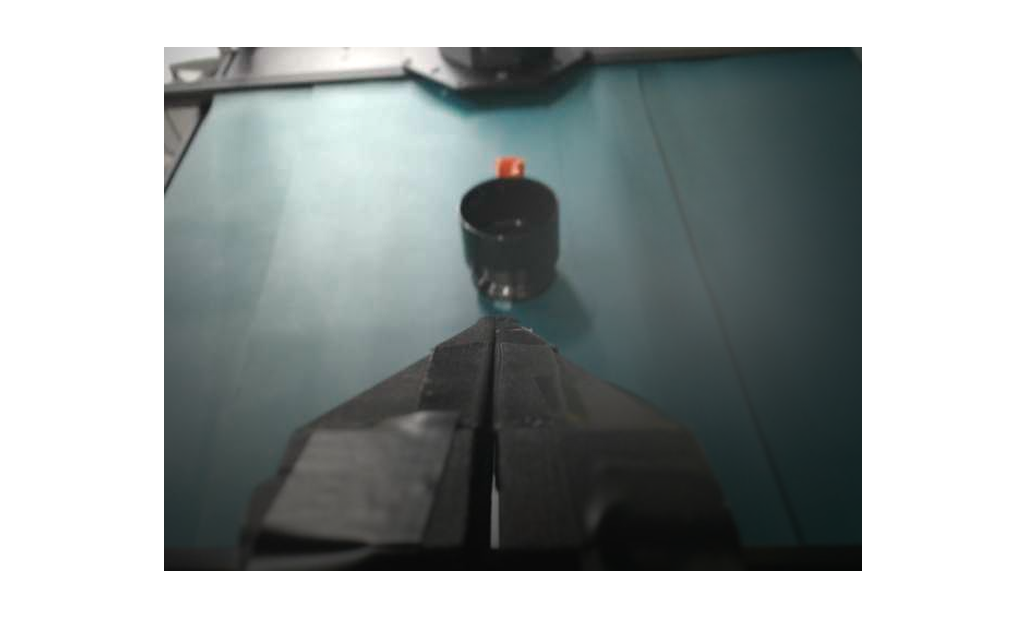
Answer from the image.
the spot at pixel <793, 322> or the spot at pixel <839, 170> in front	spot at pixel <793, 322>
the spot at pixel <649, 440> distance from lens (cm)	6
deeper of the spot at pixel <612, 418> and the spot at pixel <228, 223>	spot at pixel <228, 223>
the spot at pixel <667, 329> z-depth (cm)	48
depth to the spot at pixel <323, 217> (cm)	58
